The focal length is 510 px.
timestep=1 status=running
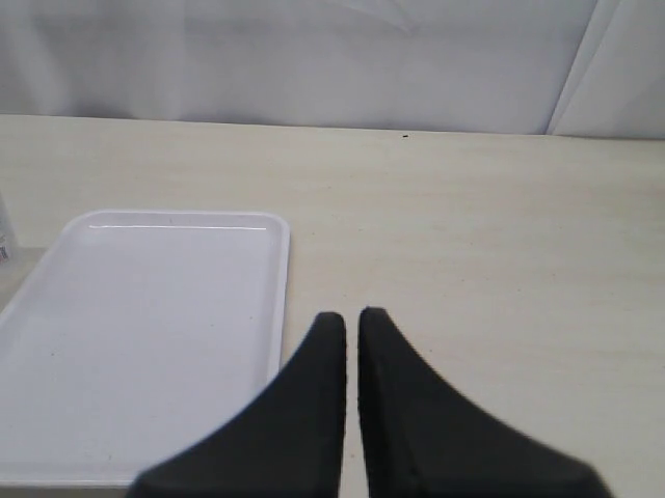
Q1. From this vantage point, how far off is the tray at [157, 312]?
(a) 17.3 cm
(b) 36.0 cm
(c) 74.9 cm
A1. b

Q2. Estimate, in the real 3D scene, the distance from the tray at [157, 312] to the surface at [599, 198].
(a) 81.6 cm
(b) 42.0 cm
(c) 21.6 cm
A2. b

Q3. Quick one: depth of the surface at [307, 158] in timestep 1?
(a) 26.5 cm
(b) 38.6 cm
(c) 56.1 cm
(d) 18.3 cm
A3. c

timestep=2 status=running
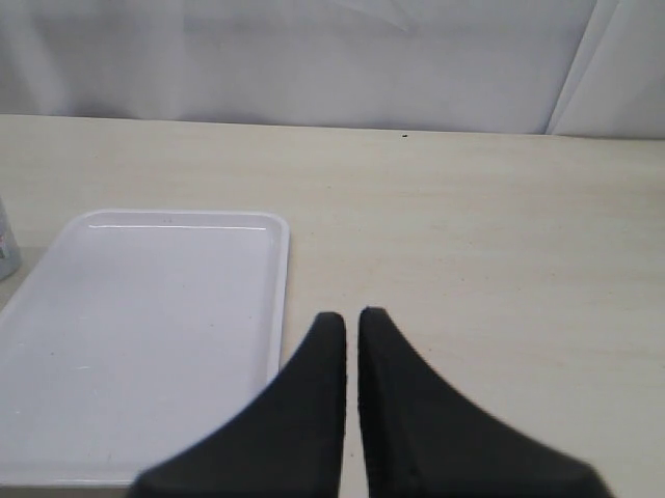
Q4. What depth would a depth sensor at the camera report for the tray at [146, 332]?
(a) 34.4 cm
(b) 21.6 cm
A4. a

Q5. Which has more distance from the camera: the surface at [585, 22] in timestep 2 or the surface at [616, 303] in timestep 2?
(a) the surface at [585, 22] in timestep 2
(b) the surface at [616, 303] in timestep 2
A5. a

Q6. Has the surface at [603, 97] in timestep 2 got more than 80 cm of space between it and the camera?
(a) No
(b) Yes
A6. a

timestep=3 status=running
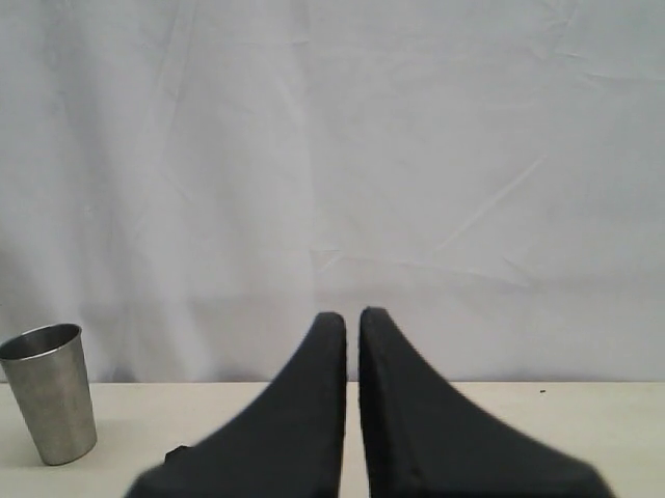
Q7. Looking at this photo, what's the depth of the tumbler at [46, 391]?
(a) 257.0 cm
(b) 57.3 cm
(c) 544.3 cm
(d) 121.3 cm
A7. b

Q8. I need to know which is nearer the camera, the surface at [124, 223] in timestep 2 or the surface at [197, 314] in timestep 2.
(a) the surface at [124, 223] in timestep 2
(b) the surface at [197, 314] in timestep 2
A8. b

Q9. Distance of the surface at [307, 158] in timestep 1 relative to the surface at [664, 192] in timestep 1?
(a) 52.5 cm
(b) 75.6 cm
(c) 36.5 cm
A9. c

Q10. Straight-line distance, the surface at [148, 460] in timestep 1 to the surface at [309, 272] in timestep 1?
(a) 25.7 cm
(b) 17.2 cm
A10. b

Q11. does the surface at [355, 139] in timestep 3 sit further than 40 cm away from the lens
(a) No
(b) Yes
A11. b

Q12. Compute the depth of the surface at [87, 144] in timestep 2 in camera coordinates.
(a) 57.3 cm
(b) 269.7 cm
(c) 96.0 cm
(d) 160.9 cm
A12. a

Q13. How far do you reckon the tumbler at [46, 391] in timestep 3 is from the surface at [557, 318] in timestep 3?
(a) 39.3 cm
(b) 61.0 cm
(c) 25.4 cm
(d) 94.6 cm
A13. b

